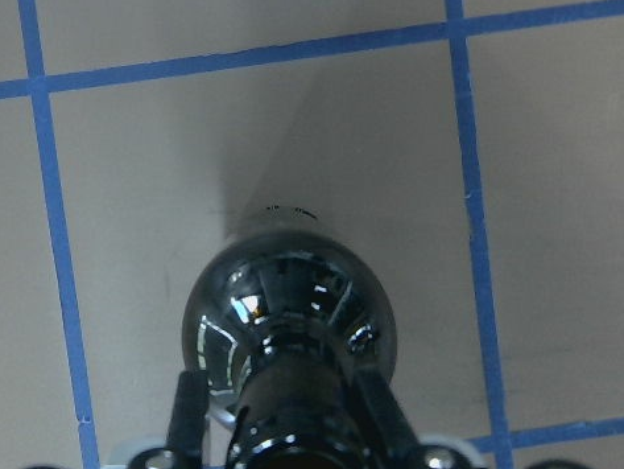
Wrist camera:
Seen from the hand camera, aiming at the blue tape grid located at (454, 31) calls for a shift up.
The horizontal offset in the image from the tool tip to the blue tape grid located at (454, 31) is 4 in to the right.
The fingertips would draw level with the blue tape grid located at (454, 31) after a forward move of 8 in.
